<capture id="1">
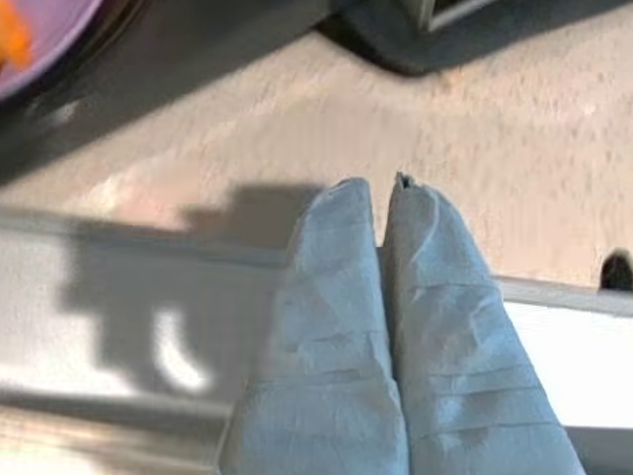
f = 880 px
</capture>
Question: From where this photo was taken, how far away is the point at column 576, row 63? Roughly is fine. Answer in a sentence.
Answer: In this image, the depth of the point at column 576, row 63 is roughly 48cm.

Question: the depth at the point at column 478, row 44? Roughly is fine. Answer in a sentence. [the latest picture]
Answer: The depth of the point at column 478, row 44 is 47cm.

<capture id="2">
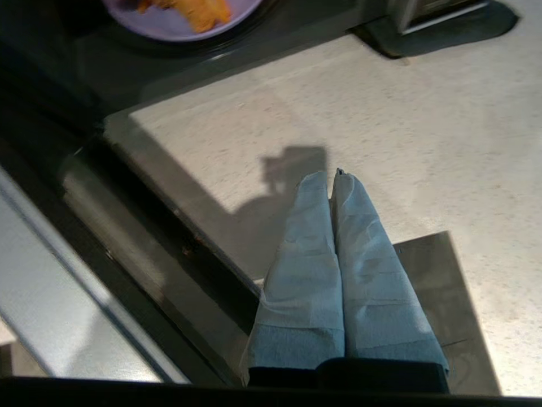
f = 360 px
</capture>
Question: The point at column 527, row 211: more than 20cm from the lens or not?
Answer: yes

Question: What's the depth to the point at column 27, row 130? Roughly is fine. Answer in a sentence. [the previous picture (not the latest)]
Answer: From the look of it, the point at column 27, row 130 is 44cm from the camera.

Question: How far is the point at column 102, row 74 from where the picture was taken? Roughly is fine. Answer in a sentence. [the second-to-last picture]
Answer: Along the camera's viewing axis, the point at column 102, row 74 is 44cm out.

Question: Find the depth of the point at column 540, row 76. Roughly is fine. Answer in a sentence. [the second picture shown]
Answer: From the look of it, the point at column 540, row 76 is 40cm from the camera.

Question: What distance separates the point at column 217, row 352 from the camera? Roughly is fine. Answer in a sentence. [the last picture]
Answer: In camera coordinates, the point at column 217, row 352 has a depth of 39cm.

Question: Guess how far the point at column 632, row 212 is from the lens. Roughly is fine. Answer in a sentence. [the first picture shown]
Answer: Along the camera's viewing axis, the point at column 632, row 212 is 45cm out.

